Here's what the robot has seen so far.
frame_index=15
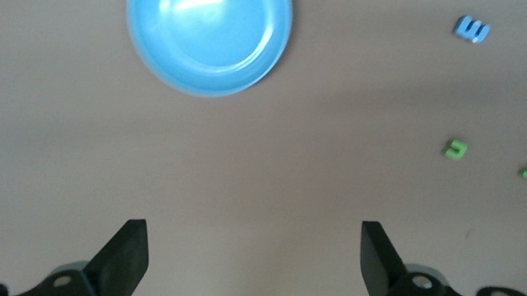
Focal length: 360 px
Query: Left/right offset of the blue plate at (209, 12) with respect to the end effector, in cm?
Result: 7.6 cm to the left
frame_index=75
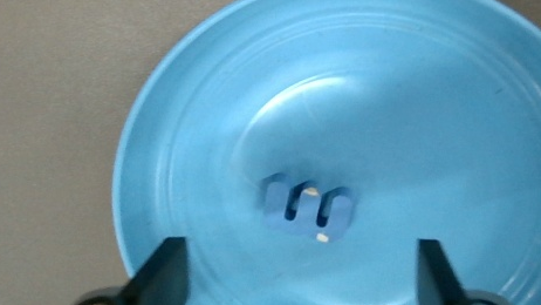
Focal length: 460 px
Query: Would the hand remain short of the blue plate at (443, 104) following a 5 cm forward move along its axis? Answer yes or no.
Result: no
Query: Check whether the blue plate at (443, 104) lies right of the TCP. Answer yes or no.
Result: yes
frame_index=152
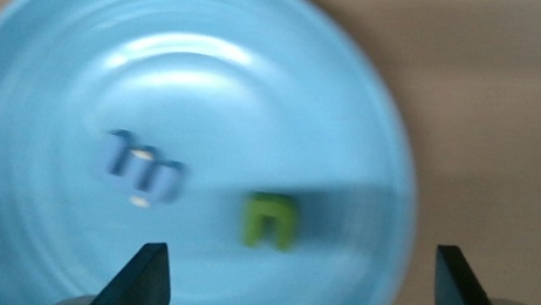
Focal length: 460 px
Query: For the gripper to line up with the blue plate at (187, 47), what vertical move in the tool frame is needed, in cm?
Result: 8.1 cm up
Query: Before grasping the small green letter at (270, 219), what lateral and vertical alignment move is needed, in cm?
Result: 1.7 cm to the left, then 0.4 cm up
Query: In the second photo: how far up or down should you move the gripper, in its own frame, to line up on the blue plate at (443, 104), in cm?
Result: 5.8 cm up
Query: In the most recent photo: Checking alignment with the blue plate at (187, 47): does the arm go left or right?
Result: left
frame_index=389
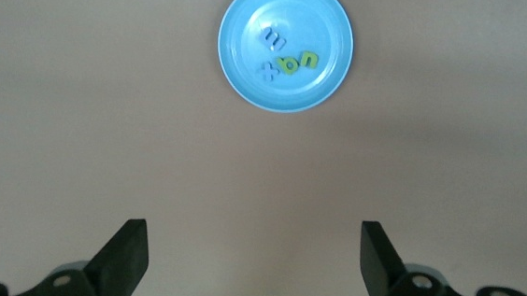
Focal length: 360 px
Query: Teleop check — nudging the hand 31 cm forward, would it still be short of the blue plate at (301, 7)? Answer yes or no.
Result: yes
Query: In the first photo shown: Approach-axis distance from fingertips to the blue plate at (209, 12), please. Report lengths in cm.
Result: 31.1 cm
